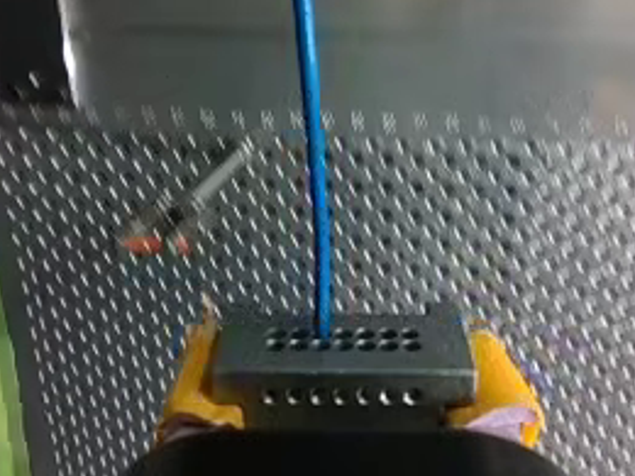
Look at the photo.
Q1. Pixel (96, 262) — depth? Measure in mm. No need to be exact.
A1. Approx. 544 mm

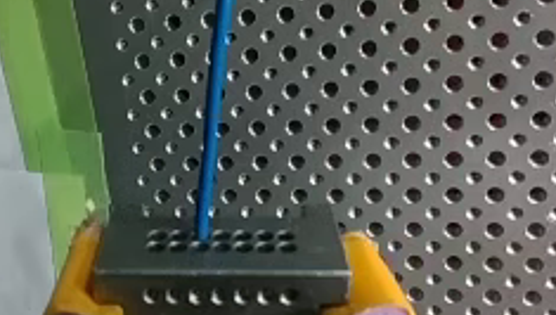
Q2. The perforated metal table near (476, 86) — depth? Measure in mm. No need to be exact.
A2. Approx. 362 mm

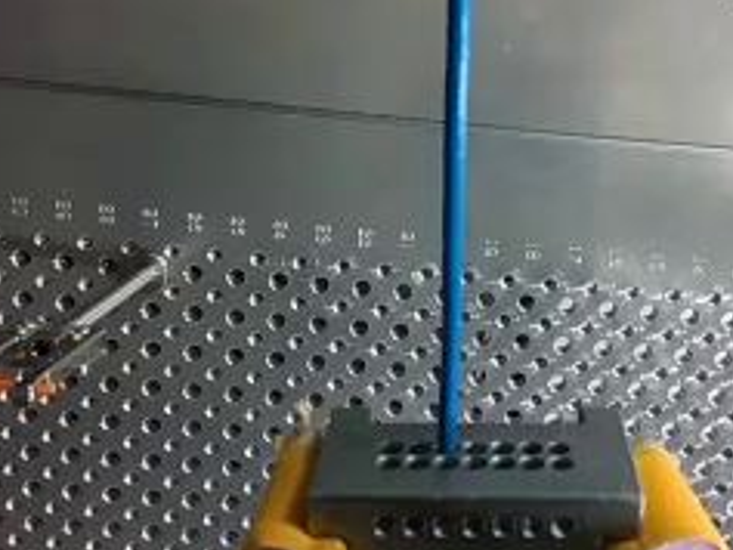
Q3. Pixel (675, 137) — depth? Measure in mm. No need to be exact.
A3. Approx. 420 mm

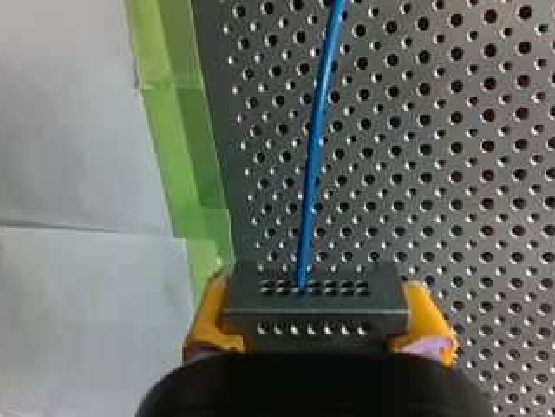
Q4. Pixel (467, 372) — depth? Measure in mm. No need to be exact.
A4. Approx. 402 mm

